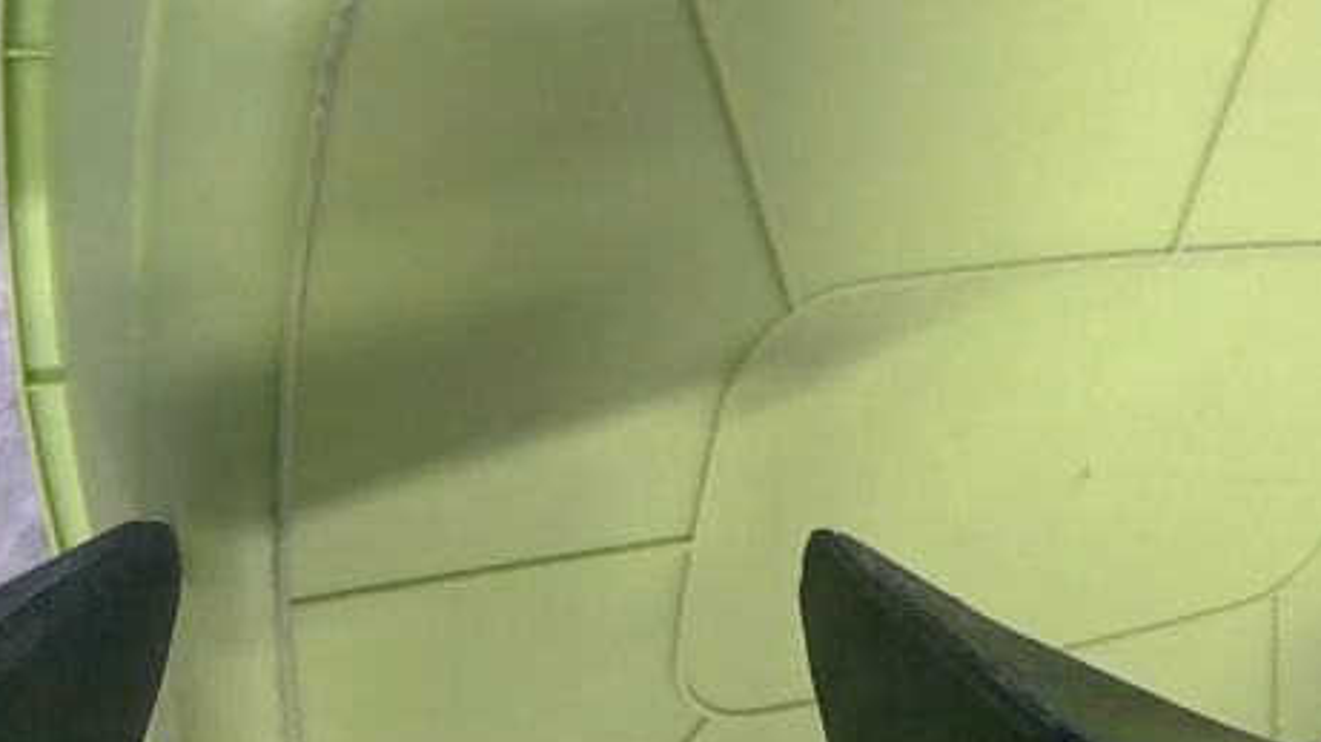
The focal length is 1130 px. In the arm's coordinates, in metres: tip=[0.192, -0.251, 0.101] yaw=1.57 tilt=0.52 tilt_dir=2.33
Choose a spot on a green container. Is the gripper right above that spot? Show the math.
Green container: pixel (588, 159)
Where the gripper would land: (503, 501)
Error right in the image ≈ 0.012 m
Error up in the image ≈ 0.048 m
Image right, in the arm's axes = (cos(yaw), sin(yaw)) = (cos(1.57), sin(1.57)) = (0.001, 1.000)
Image up, in the arm's axes = (-sin(yaw), cos(yaw)) = (-1.000, 0.001)
Move = error right * image right + error up * image up = 0.012 * (0.001, 1.000) + 0.048 * (-1.000, 0.001) = (-0.048, 0.012) m
New position = tip + move = (0.192, -0.251) + (-0.048, 0.012) = (0.144, -0.239) m
Distance to move = sqrt((-0.048)^2 + 0.012^2) = 0.049 m
Lined up (within 0.02 m)? 0.049 >= 0.02, so no
